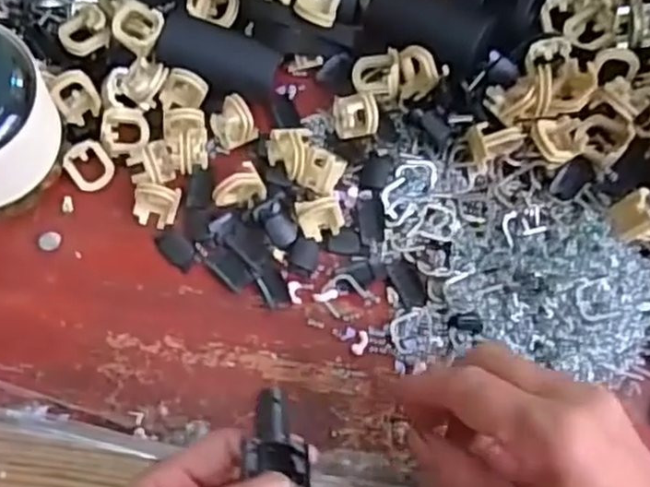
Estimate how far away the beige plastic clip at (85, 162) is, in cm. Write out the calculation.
Endpoints: (73, 144), (104, 187)
Actual span ≈ 2.7 cm
Span in the image = √((104 - 73)² + (187 - 144)²) = 53 px
Focal length ≈ 720 px
Depth = focal length × actual span / span in the image = 720 × 2.7 / 53 = 36.7 cm
